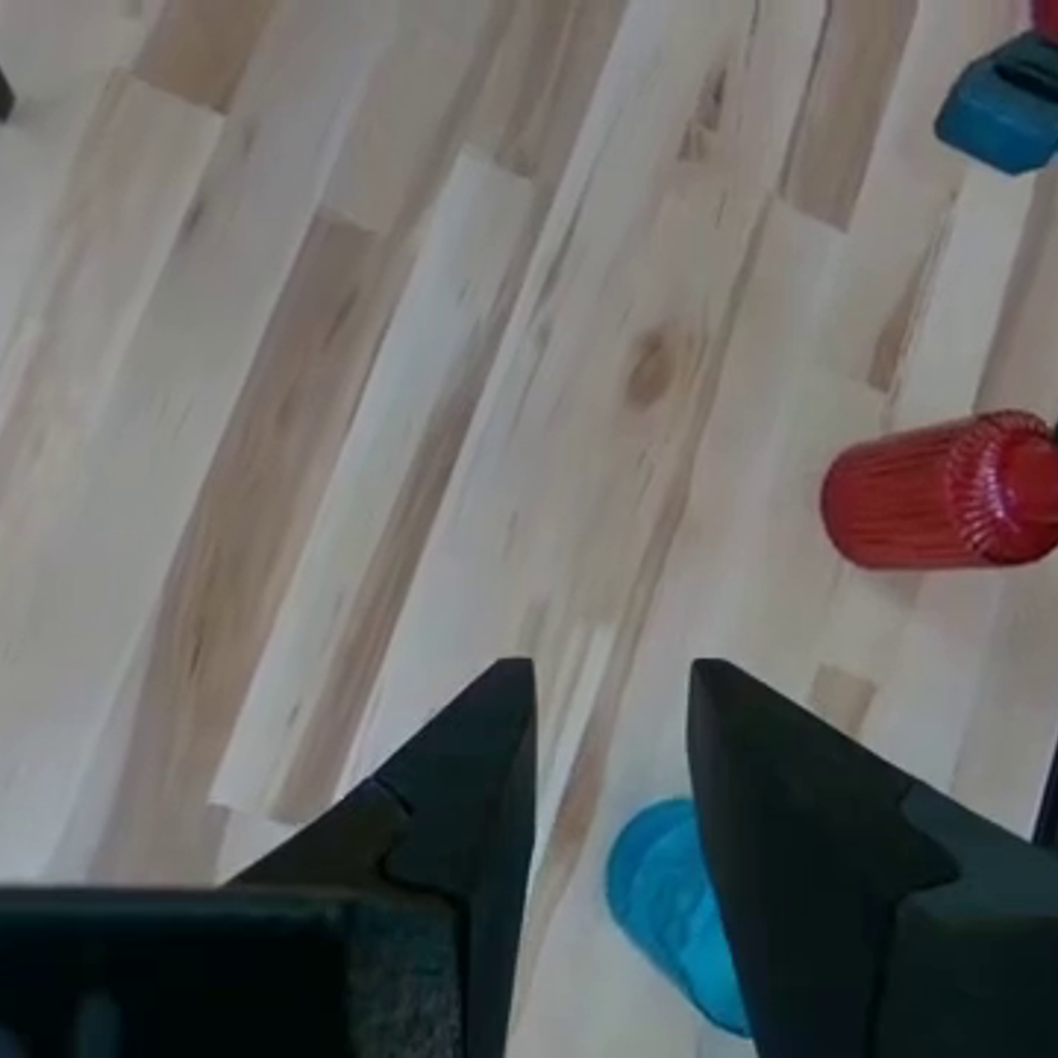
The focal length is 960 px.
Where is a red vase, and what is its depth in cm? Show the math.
Position in the image: (959, 495)
Edges: (964, 420), (988, 565)
Size in the image = sqrt((988 - 964)^2 + (565 - 420)^2) = 147 px
Real size: about 5.3 cm
Distance from the camera = focal length * real size / size in the image = 960 * 5.3 / 147 = 34.6 cm
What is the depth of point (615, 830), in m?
0.395
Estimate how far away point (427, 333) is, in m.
0.387
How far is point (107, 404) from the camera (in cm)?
35.5
